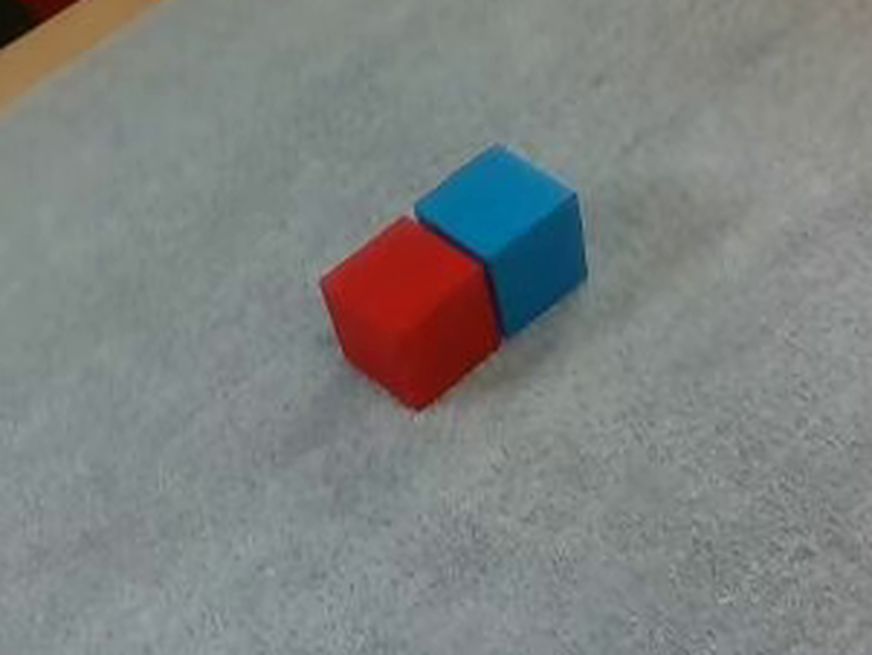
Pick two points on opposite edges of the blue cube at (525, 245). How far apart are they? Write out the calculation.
Actual span: about 5.4 cm
Opposite edges: (465, 165), (564, 297)
Span in pixels = sqrt((564 - 465)^2 + (297 - 165)^2) = 165 px
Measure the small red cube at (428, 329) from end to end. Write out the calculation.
Actual span: about 5.2 cm
Opposite edges: (363, 248), (465, 375)
Span in pixels = sqrt((465 - 363)^2 + (375 - 248)^2) = 163 px
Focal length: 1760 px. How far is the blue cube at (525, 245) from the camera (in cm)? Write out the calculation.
Depth = focal length * actual span / span in pixels = 1760 * 5.4 / 165 = 57.6 cm
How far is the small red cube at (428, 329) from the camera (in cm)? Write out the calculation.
Depth = focal length * actual span / span in pixels = 1760 * 5.2 / 163 = 56.1 cm
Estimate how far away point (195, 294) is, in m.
0.622
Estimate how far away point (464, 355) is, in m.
0.566
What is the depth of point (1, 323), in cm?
63.0
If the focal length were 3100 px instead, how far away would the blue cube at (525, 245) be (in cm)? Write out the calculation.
Depth = focal length * actual span / span in pixels = 3100 * 5.4 / 165 = 101.5 cm
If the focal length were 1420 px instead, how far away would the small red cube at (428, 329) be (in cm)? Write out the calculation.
Depth = focal length * actual span / span in pixels = 1420 * 5.2 / 163 = 45.3 cm
